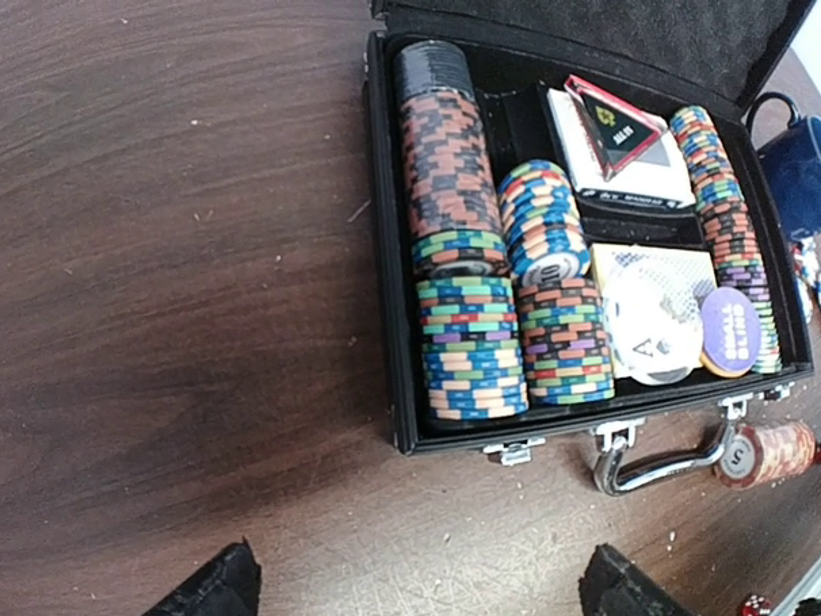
Gripper's trailing side when heading for the handle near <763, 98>, camera view: left or right?
left
Would a small leftward step of the gripper, as seen by the wrist camera, shrink its side-to-side gap to the red die near <753, 609>?
no
Rotating the picture 90 degrees counterclockwise, which would sit farther right, the red die near <753, 609> or the handle?
the red die
To back off from the handle, should the gripper head right or left in the camera's view?
left
